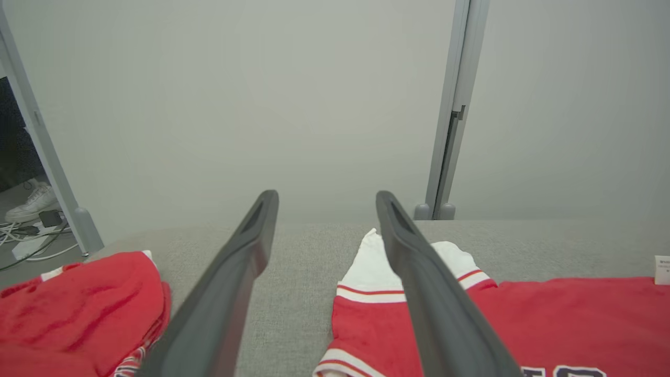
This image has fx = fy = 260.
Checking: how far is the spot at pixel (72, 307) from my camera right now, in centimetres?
21.4cm

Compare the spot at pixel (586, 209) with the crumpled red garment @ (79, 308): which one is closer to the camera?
The crumpled red garment @ (79, 308)

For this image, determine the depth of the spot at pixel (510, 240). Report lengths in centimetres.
35.8cm

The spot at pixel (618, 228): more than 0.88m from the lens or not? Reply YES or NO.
NO

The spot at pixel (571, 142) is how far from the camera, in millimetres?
628mm

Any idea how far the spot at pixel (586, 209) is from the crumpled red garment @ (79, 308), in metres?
1.072m

